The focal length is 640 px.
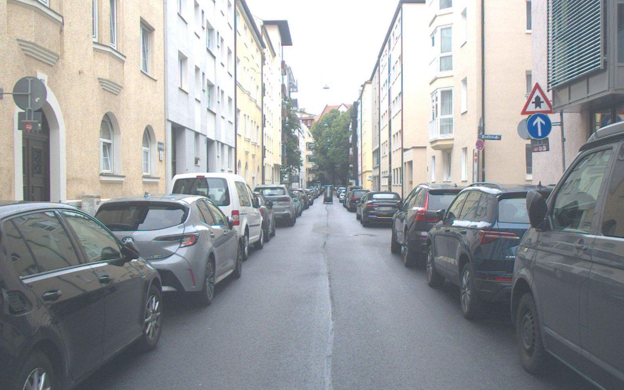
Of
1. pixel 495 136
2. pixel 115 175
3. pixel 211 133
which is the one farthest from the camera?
pixel 211 133

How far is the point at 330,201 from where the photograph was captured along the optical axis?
7246cm

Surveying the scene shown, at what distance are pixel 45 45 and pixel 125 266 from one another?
9.22m

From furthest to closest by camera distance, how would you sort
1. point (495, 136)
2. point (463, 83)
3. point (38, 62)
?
1. point (463, 83)
2. point (495, 136)
3. point (38, 62)

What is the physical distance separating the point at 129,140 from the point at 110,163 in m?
1.05

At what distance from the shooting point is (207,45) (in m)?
30.9

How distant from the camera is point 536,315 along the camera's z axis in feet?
17.8

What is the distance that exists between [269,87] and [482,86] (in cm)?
4485

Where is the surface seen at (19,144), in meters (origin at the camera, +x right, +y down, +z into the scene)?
(-5.45, -0.90, 12.25)

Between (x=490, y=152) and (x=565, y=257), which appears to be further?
(x=490, y=152)

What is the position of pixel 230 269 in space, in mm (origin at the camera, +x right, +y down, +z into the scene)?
(-1277, 1116, 10181)

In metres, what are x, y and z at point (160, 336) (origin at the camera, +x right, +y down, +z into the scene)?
(-1.47, 1.31, 6.33)

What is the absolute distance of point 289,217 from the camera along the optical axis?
27.0m

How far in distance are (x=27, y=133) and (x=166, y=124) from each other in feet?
34.2

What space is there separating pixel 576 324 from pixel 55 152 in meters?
12.3

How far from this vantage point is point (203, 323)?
298 inches

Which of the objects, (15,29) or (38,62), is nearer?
(15,29)

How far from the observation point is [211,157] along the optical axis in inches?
1325

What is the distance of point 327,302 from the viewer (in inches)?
342

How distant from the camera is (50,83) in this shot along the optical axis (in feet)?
45.0

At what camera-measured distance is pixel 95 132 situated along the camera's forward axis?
53.5 feet

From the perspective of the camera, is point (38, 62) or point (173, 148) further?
point (173, 148)

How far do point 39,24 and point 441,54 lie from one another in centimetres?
2048
